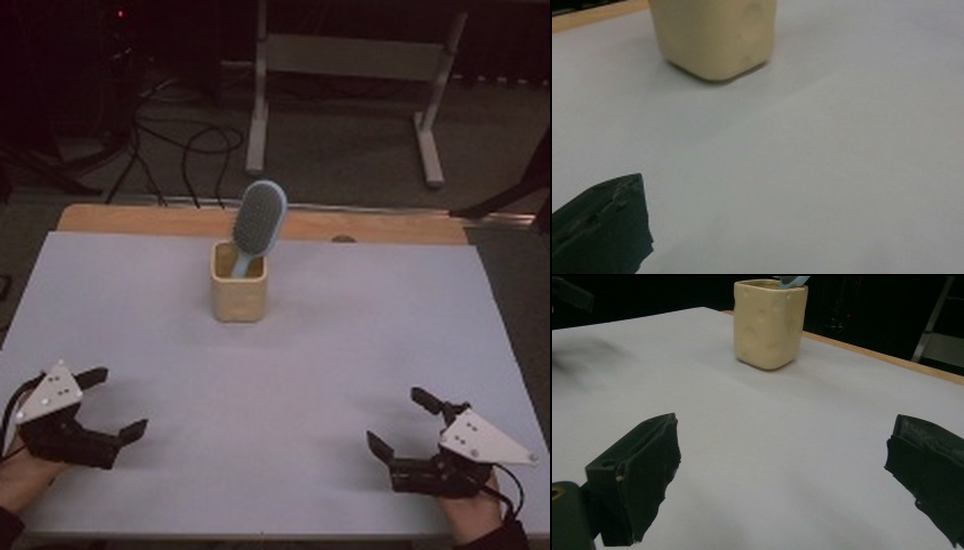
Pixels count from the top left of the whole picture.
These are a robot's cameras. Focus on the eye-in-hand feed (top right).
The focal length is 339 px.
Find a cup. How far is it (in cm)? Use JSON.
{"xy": [714, 28], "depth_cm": 24.4}
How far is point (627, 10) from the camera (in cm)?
43.5
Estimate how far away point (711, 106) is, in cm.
26.1
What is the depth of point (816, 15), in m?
0.413
